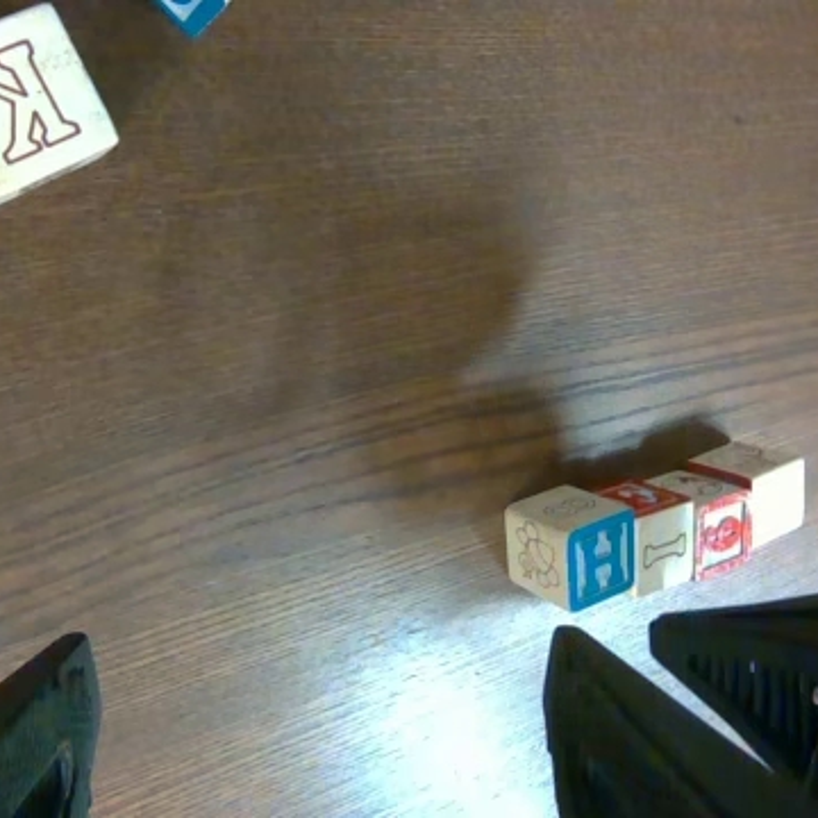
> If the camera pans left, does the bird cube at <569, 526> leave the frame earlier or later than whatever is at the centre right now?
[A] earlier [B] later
[A]
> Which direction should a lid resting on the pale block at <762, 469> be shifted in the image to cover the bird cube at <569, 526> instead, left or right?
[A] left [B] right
[A]
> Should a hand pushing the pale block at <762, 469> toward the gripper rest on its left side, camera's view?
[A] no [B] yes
[A]
